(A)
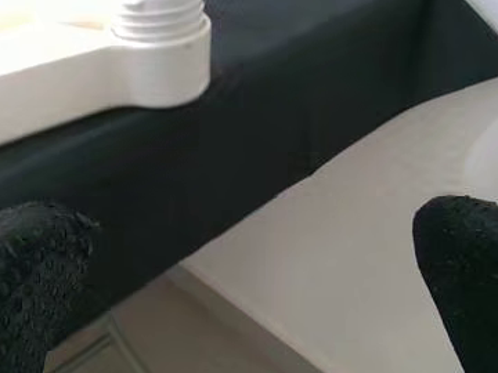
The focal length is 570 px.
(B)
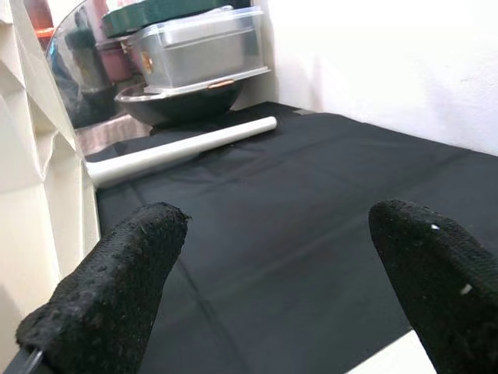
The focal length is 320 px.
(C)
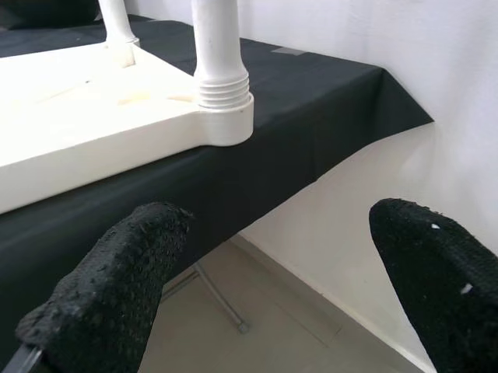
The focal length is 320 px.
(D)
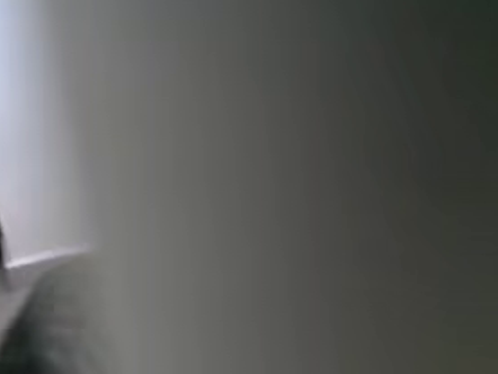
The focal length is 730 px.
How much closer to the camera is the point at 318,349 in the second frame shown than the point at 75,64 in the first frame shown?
4.6 centimetres
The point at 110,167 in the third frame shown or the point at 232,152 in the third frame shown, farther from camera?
the point at 232,152 in the third frame shown
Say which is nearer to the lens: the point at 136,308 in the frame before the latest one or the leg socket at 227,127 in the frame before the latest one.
the point at 136,308 in the frame before the latest one
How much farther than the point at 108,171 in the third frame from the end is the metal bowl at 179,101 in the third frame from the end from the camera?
21.5 centimetres
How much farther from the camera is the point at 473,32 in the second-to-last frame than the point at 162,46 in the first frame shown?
10.9 centimetres
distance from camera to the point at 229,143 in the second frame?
65.9 centimetres
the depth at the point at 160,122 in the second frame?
82.8 centimetres
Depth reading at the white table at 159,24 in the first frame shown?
27.7 centimetres
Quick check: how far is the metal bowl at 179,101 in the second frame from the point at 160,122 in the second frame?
10.0 centimetres
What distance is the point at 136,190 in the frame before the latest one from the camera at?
25.1 centimetres
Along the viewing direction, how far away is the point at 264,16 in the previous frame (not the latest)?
63.1 centimetres
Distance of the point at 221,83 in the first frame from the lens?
33.0 centimetres
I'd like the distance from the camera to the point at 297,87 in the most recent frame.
6.2 centimetres
